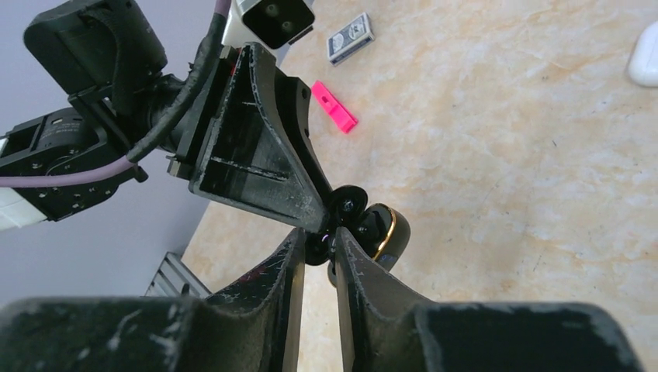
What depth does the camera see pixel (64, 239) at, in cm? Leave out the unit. 60.8
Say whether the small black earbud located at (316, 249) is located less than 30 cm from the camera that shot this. yes
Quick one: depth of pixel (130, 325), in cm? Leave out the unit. 3.3
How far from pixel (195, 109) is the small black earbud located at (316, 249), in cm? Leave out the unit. 11.5
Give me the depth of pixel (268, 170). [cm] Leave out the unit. 19.6
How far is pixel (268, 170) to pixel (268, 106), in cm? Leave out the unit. 3.9
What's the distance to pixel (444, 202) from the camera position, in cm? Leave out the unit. 38.8
